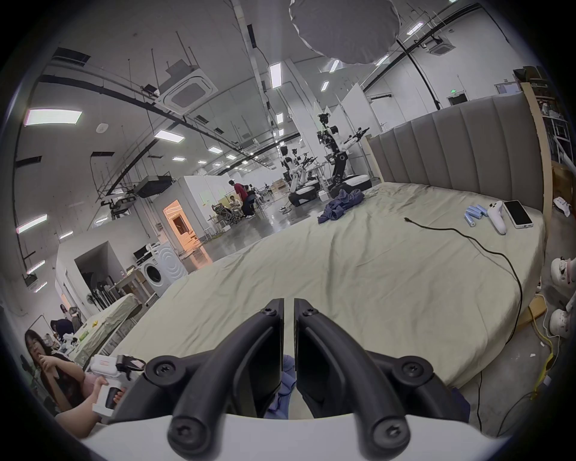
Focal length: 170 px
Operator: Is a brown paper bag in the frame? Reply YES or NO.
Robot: NO
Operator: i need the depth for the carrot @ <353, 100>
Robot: I can't spot any carrot.
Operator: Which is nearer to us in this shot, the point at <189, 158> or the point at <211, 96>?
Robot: The point at <211, 96>
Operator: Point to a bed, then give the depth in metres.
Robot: <359, 265>, 0.46 m
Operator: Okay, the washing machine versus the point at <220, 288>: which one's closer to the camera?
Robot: The point at <220, 288>
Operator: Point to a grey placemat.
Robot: I can't find the grey placemat in this picture.
